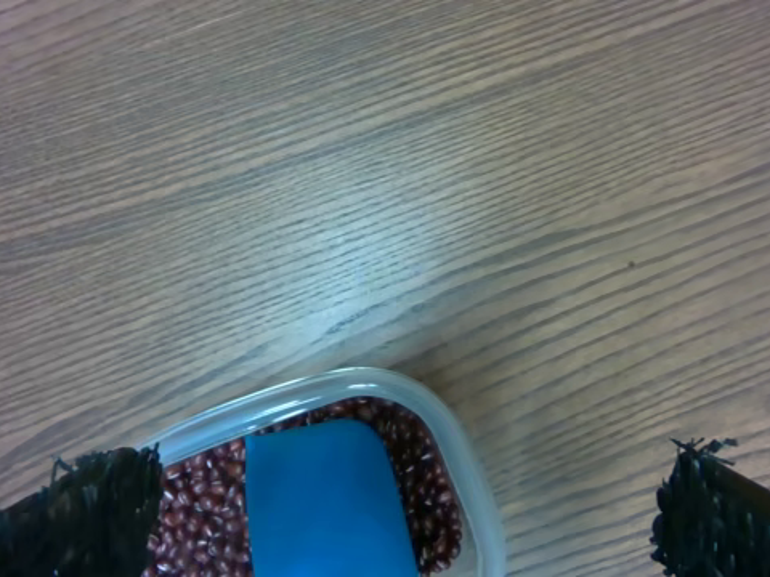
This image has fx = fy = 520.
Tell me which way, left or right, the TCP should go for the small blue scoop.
left
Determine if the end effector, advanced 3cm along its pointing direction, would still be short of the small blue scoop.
yes
